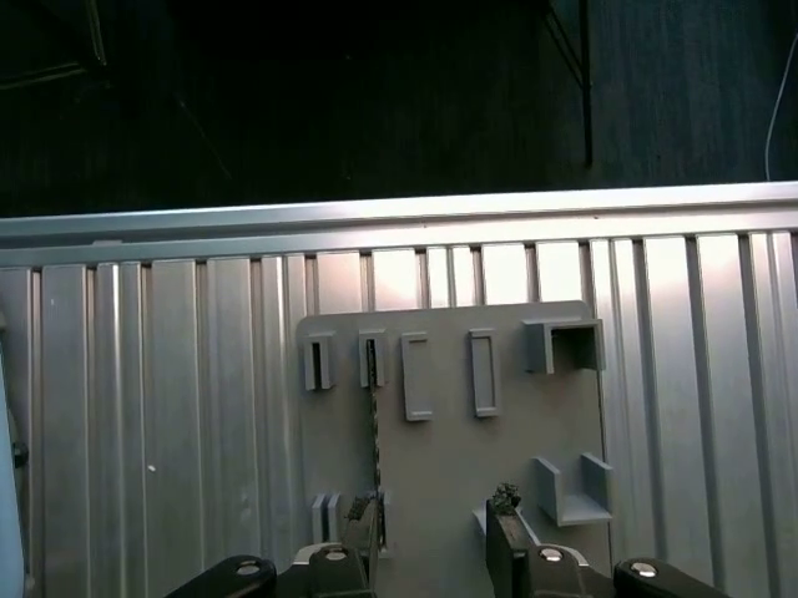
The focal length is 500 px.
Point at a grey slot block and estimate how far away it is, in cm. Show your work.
Location: (589, 505)
Edges: (537, 493), (610, 487)
Span in the image = sqrt((610 - 537)^2 + (493 - 487)^2) = 73 px
Actual span: about 4.8 cm
Depth = focal length * actual span / span in the image = 500 * 4.8 / 73 = 32.9 cm
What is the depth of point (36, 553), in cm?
34.0
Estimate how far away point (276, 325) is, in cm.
35.3
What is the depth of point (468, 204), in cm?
36.0
